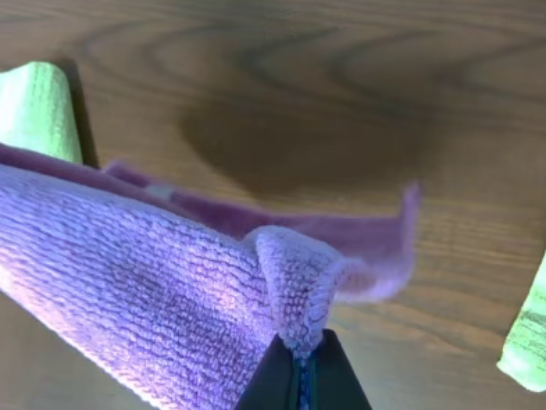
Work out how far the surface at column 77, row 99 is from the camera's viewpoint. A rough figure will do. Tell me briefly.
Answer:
50 cm or so.
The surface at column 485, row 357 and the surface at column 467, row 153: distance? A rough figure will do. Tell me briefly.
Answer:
I'd say 17 cm.
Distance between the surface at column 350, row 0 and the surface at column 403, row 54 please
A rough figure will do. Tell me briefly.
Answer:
It comes to 8 cm.
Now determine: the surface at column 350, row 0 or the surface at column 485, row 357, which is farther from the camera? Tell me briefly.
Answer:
The surface at column 350, row 0 is further away.
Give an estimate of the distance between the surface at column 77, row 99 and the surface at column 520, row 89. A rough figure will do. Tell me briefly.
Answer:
My estimate is 45 cm.
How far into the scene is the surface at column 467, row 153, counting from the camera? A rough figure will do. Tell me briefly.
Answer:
Close to 39 cm.
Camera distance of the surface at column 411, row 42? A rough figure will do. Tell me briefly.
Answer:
Depth: 41 cm.
